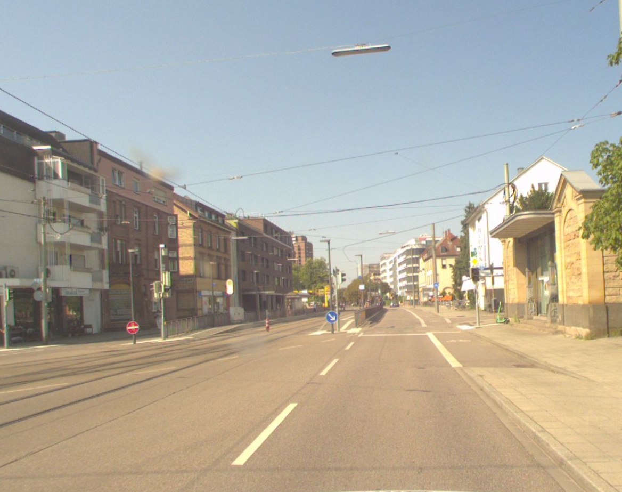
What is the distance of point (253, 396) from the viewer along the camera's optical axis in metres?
8.83

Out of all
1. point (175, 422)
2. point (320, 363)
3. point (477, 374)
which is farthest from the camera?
point (320, 363)

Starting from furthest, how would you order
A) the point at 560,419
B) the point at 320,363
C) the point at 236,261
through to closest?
the point at 236,261, the point at 320,363, the point at 560,419

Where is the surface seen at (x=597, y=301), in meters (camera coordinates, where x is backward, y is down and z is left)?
(-13.99, 1.58, -8.42)

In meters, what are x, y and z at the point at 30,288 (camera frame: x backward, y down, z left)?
(-33.16, 2.64, 16.21)

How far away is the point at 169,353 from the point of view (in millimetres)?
20319

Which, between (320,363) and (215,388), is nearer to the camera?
(215,388)

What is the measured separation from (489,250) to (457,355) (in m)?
35.0

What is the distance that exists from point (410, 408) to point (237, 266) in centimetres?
7287

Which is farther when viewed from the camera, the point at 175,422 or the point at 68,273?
the point at 68,273

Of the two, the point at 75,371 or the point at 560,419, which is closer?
the point at 560,419

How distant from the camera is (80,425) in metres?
7.55

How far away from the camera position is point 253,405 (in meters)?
7.99

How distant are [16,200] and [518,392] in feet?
115

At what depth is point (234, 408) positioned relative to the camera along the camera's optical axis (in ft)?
25.9

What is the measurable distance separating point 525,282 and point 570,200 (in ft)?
26.5

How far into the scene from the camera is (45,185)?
121ft

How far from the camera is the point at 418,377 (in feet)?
33.4

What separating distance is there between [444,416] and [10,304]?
3347 cm

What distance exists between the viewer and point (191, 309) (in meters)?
62.5

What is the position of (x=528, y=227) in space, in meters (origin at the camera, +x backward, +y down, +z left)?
(-19.72, -0.75, -8.76)

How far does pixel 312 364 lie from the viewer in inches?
524

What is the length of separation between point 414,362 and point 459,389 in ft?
14.0
